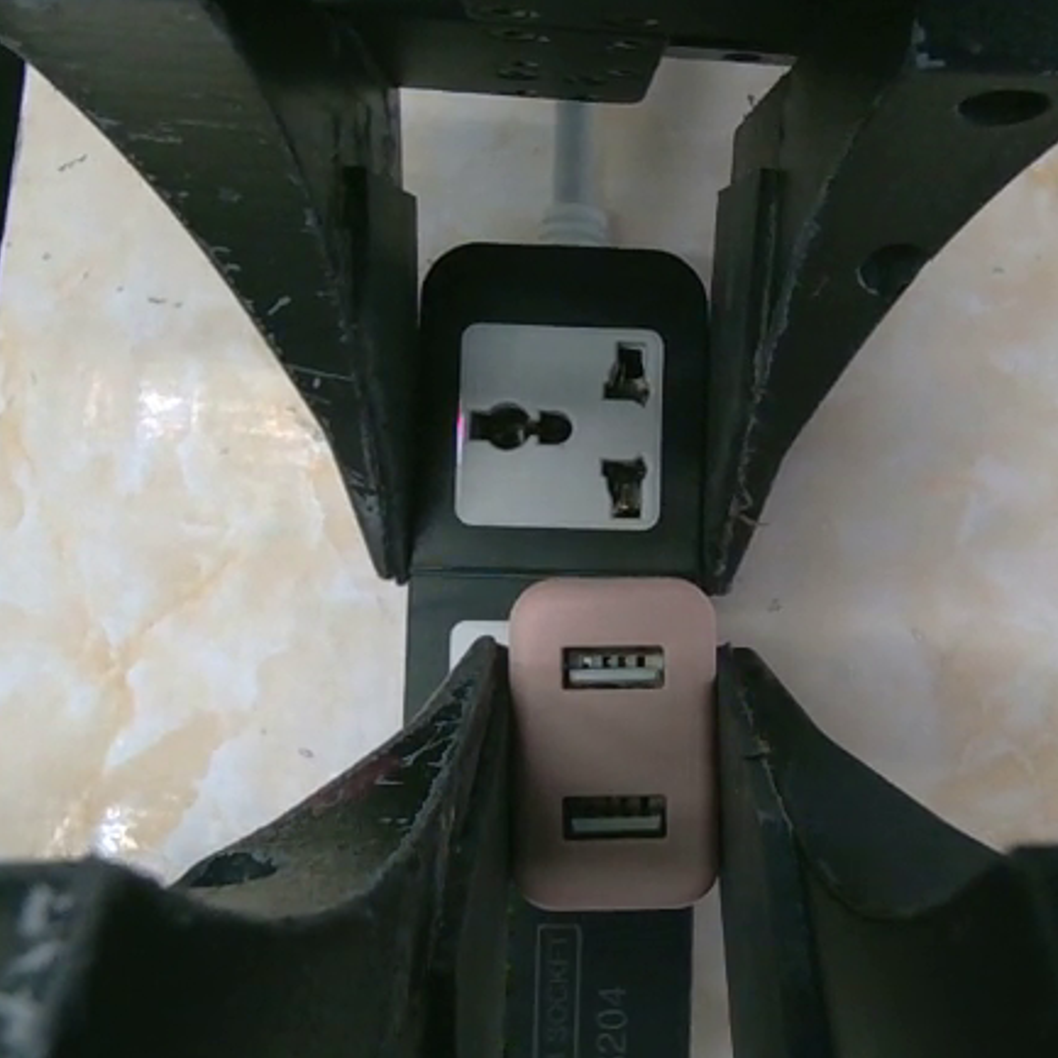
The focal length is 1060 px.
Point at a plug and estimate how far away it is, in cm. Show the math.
Pixel: (609, 638)
Edge pixels: (611, 579), (615, 909)
Size in the image = sqrt((615 - 611)^2 + (909 - 579)^2) = 330 px
Actual size: about 3.9 cm
Depth = focal length * actual size / size in the image = 1060 * 3.9 / 330 = 12.5 cm
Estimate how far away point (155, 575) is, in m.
0.201
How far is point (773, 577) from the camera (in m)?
0.208
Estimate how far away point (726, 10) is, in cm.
11.3
